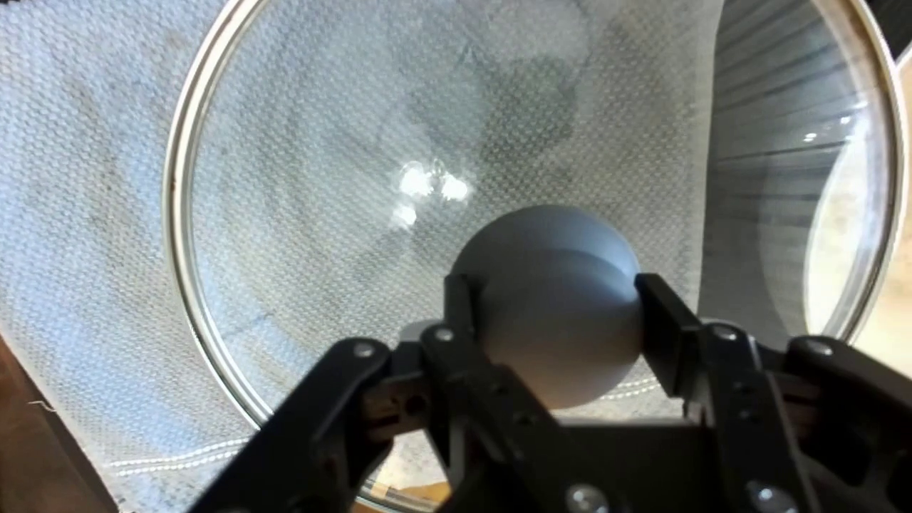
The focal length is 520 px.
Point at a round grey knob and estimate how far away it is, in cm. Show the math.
Location: (553, 268)
Edges: (523, 208), (592, 400)
Apparent size = √((592 − 523)² + (400 − 208)²) = 204 px
Physical size ≈ 6.0 cm
Depth = focal length × physical size / apparent size = 520 × 6.0 / 204 = 15.3 cm
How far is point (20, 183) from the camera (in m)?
0.276
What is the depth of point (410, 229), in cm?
29.0
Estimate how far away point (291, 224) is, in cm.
28.8
